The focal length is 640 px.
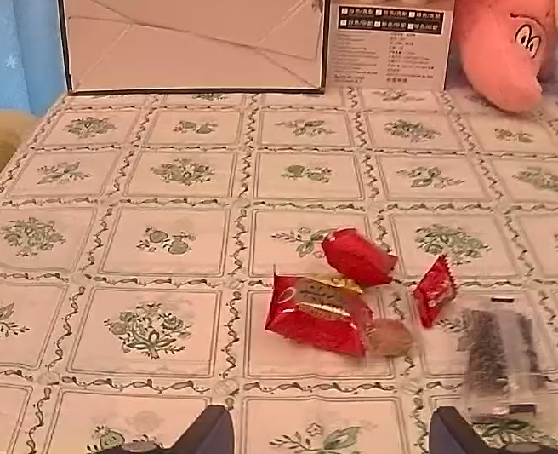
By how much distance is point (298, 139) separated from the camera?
1.876 feet

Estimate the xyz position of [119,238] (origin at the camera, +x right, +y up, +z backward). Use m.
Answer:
(-0.115, -0.008, -0.448)

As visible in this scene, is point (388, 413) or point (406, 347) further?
point (406, 347)

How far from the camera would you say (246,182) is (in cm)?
50.3

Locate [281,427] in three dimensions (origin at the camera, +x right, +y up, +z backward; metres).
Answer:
(0.001, -0.103, -0.317)

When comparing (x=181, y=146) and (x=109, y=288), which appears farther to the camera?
(x=181, y=146)

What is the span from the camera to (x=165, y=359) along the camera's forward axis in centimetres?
35.5

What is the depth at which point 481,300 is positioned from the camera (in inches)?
15.75

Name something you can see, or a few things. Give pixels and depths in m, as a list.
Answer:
- red pouch (356, 256): 0.387 m
- pink plush (499, 20): 0.643 m
- small red candy (434, 291): 0.379 m
- white box (194, 33): 0.623 m
- large red packet (316, 313): 0.347 m

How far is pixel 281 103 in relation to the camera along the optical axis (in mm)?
638

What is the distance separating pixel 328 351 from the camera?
361 millimetres

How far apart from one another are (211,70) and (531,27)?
0.352 m

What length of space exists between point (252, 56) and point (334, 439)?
43.5cm

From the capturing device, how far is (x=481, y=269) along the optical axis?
1.394 ft

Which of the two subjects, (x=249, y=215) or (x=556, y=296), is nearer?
(x=556, y=296)

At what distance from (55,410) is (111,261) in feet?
0.427

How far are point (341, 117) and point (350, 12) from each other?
0.391 feet

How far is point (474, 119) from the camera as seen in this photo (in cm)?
61.7
